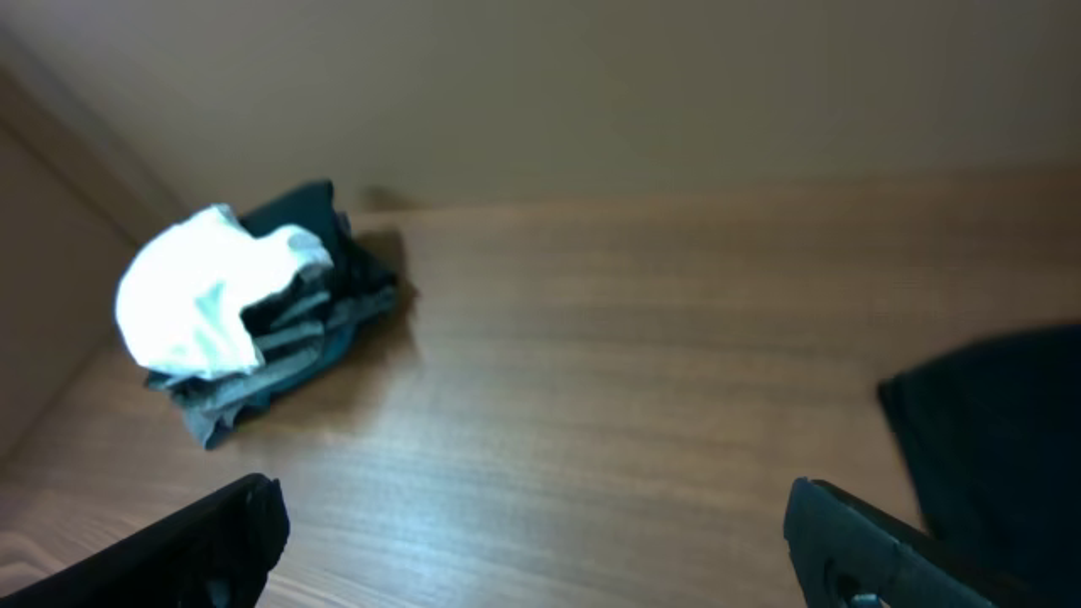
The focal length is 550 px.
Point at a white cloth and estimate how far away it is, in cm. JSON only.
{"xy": [205, 271], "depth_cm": 62.2}
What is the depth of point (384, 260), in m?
0.78
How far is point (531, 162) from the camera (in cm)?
70.9
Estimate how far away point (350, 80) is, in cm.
67.6
